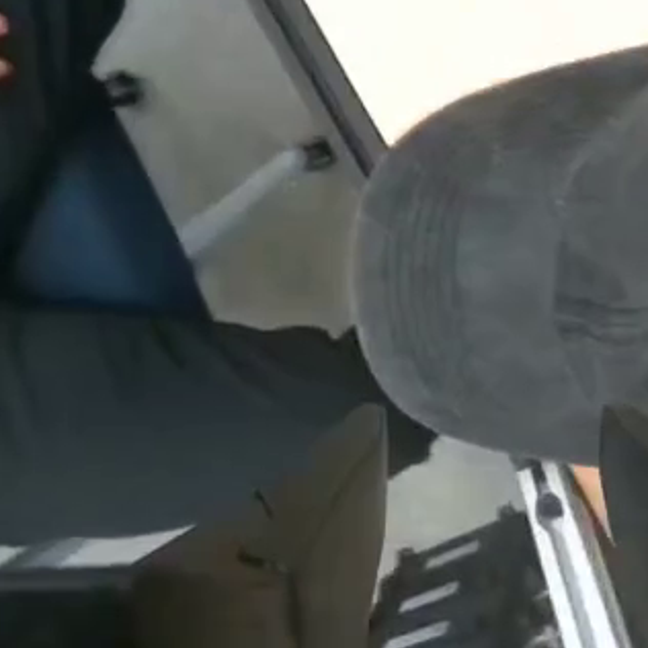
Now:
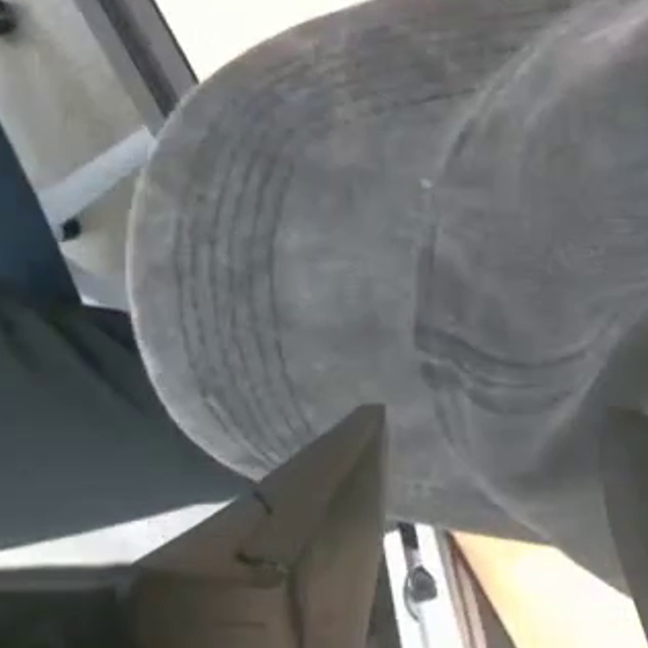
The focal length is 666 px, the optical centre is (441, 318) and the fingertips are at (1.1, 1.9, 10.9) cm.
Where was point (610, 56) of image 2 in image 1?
out of view
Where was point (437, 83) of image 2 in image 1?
[562, 135]
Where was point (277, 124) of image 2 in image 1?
[453, 167]
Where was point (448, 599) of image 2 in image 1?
[571, 516]
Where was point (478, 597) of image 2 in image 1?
[590, 515]
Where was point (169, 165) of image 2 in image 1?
[378, 199]
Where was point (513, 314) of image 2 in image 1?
[623, 278]
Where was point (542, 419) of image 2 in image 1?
[644, 354]
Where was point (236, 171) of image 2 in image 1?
[427, 201]
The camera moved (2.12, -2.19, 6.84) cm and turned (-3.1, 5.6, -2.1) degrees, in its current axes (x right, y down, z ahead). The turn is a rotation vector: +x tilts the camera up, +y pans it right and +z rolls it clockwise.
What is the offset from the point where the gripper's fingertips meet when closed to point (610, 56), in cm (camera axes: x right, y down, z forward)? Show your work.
In image 1: out of view, so can't triangulate
Depth by eye ≈ 11.3 cm
Right of the camera = (x − centre x) × depth / focal length = (610 − 441) × 11.3 / 666 = 2.9 cm
Down from the camera = (y − centre y) × depth / focal length = (56 − 318) × 11.3 / 666 = -4.4 cm
From the fingertips = (right, down, depth) − fingertips = (2.9, -4.4, 11.3) − (1.1, 1.9, 10.9) = (1.8, -6.3, 0.4) cm
Between the fingers? no
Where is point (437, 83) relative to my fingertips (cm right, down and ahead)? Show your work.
In image 1: (562, 135)
Lens distortion: small
Without the rotation = (562, 135) rotated by (3.1, -5.6, 2.1) degrees = (504, 102)
Parallax in x = 504 − 437 = 67 px
Pixels from centre = 504 − 441 = 63 px
Depth = (focal length × move right − pixels from centre × move ahead) / parallax = (666 × 2.12 − 63 × 6.84) / 67 = (1411.92 − 430.92) / 67 = 981 / 67 = 14.6 cm
Right of the camera = (x − centre x) × depth / focal length = (437 − 441) × 14.6 / 666 = -0.1 cm
Down from the camera = (y − centre y) × depth / focal length = (83 − 318) × 14.6 / 666 = -5.2 cm
From the fingertips = (right, down, depth) − fingertips = (-0.1, -5.2, 14.6) − (1.1, 1.9, 10.9) = (-1.2, -7.1, 3.7) cm
Between the fingers? no
